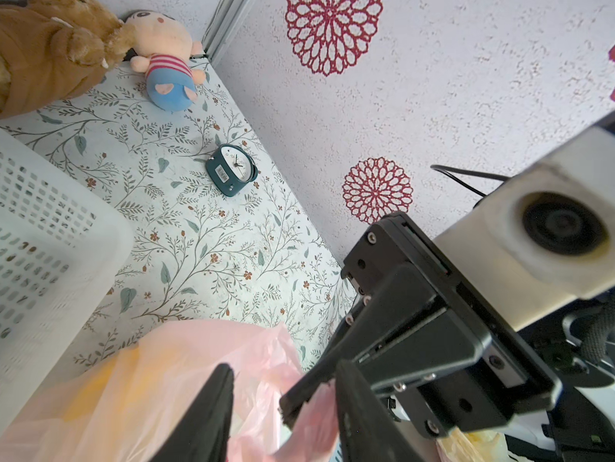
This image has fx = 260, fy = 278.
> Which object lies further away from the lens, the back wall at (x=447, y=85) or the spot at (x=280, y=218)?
The spot at (x=280, y=218).
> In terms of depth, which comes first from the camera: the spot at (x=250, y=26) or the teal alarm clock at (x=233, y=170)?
The teal alarm clock at (x=233, y=170).
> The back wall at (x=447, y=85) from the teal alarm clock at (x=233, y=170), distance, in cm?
41.9 cm.
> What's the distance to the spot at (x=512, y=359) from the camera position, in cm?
11.5 cm.
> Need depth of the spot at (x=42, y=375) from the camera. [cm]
20.2 cm.
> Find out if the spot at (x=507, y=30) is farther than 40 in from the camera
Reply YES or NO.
NO.
